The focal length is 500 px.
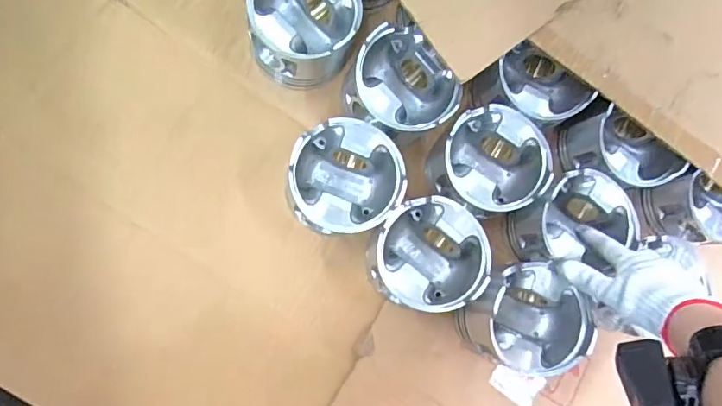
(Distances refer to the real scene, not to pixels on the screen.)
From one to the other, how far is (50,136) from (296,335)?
33.2 cm

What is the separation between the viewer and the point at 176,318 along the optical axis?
1.743 feet

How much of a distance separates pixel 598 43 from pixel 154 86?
47.8 centimetres

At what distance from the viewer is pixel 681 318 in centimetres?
39.8

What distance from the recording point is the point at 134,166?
0.539 meters

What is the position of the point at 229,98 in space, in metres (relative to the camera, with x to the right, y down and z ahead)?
(-0.146, -0.116, 0.557)

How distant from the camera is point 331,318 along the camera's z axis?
1.813 feet

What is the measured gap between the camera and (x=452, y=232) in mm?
500

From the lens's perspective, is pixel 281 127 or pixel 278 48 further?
pixel 281 127

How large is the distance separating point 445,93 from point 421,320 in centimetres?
25.1

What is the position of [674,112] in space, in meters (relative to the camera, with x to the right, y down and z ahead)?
(0.337, -0.097, 0.541)

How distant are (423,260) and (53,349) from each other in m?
0.382

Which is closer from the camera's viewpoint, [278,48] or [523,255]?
[278,48]

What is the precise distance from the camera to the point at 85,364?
0.501 metres

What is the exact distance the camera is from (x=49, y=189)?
0.515 m

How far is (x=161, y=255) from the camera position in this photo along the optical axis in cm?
53.4

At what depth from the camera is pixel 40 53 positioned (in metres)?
0.535

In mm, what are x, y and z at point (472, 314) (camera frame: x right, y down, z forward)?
(120, 120, 539)

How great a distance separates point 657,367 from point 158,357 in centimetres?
45.4

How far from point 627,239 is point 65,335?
0.587 m
